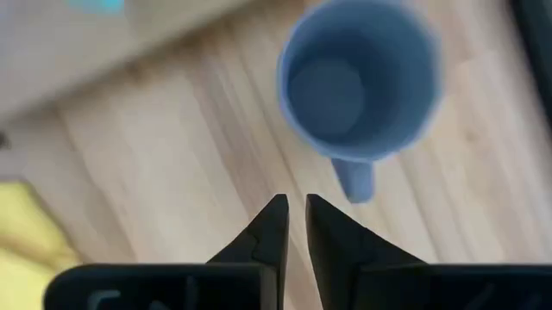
> Depth to the spot at column 178, row 159, please. (in inches) Roughly is fine. Digits only.
10
> How far does the spot at column 419, row 227 lie from the point of view of this shot, in inches? Roughly is fine. Digits only.
10
> From the camera, how far is the spot at column 435, row 225, in inches? Roughly is fine. Digits only.
10
> Could you work out the distance between the spot at column 258, row 95 and the spot at column 514, row 27, in inches? Roughly is fine. Digits only.
9
> Work out how far the spot at column 447, row 39 is from the camera's viewpoint. (in inches) Roughly is fine. Digits only.
9
> what is distance between the spot at column 178, row 159 and the spot at column 419, row 227
(in inches) Roughly is fine. Digits only.
9
